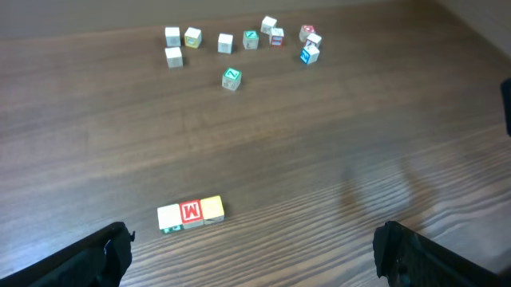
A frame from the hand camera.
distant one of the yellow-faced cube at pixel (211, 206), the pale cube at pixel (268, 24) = The pale cube.
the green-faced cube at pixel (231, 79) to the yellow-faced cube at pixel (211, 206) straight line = 26.2 cm.
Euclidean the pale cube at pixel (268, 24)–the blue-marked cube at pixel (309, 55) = 13.1 cm.
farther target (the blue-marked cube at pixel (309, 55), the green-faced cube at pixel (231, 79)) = The blue-marked cube.
